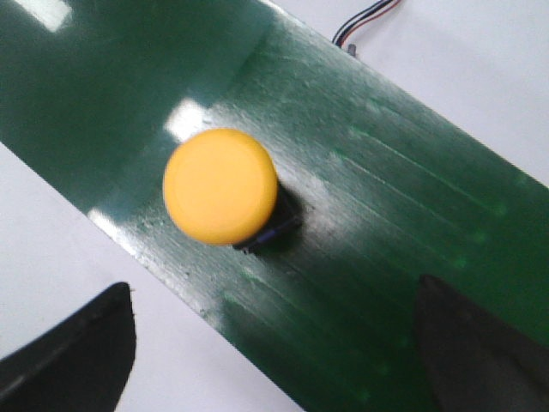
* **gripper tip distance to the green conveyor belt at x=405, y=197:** 11.1 centimetres
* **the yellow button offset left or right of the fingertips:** Left by 1.9 centimetres
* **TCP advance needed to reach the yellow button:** 2.5 centimetres
